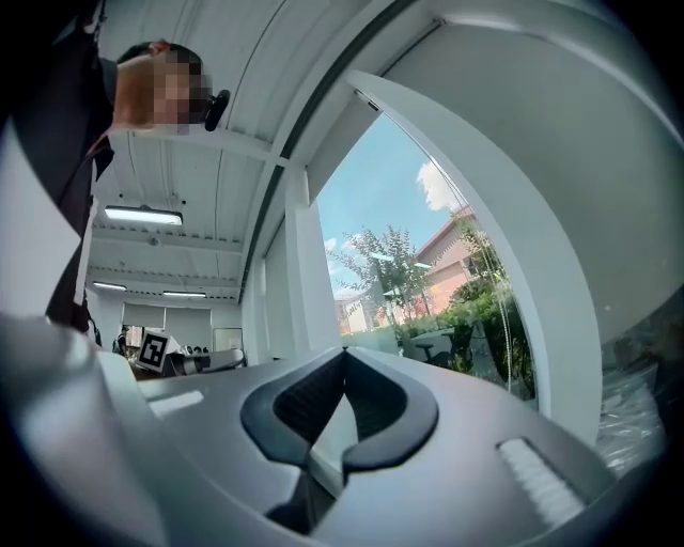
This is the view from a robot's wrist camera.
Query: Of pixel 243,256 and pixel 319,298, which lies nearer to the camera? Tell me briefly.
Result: Pretty sure it's pixel 319,298.
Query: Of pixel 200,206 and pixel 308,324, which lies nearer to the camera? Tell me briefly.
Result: Pretty sure it's pixel 308,324.
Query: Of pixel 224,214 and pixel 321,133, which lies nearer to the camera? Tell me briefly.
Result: Pretty sure it's pixel 321,133.
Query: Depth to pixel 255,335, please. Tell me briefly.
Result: Depth: 1.97 m.
